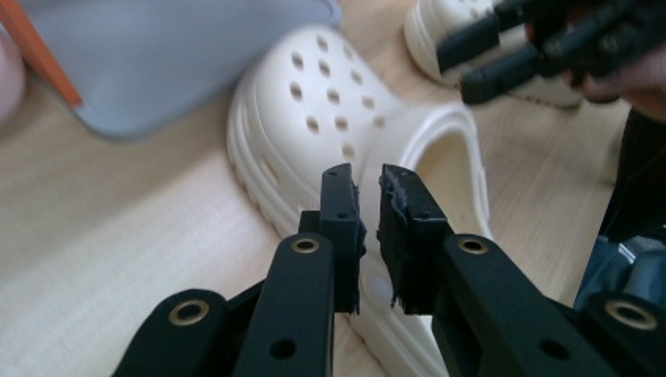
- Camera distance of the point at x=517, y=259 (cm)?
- About 28.3 cm from the camera.
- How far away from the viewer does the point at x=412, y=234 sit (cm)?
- Approximately 7.9 cm.
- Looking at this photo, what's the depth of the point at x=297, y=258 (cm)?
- It's roughly 7.0 cm from the lens.
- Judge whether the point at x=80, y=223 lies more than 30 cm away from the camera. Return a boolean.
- false
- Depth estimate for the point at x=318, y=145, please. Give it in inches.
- About 7.4 in from the camera.
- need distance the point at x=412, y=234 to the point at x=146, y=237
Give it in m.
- Estimated: 0.172 m.
